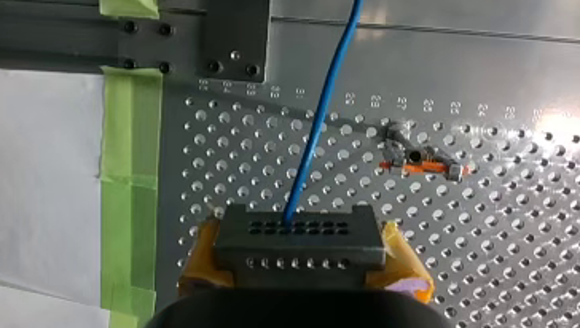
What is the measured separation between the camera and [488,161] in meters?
0.371

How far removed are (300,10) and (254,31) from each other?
0.128 ft

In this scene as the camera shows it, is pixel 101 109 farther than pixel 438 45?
Yes

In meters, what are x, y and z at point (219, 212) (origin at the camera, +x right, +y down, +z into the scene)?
(-0.060, 0.041, 0.406)

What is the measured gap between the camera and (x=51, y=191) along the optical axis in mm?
426

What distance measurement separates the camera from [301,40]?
1.232 ft

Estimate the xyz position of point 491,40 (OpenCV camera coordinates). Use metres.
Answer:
(0.149, -0.091, 0.357)

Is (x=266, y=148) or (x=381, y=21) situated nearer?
(x=381, y=21)

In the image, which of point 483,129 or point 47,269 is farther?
point 47,269

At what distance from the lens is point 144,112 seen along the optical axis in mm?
402

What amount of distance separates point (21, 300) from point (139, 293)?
0.118 meters

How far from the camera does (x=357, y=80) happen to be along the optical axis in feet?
1.229

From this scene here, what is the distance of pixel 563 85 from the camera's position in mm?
355

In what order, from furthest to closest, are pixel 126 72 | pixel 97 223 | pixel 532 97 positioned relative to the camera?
1. pixel 97 223
2. pixel 126 72
3. pixel 532 97

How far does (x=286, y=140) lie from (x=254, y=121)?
0.099 ft

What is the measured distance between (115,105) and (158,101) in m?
0.038

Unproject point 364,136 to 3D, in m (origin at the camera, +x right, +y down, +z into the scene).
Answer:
(0.059, -0.022, 0.380)

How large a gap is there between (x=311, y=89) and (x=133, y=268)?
22.2 cm

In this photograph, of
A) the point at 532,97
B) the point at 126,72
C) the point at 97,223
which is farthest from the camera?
the point at 97,223

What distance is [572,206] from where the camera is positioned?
0.370 m

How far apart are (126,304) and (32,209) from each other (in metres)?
0.120

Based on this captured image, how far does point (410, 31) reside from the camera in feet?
1.194

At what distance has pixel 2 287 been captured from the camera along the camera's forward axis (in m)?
0.450
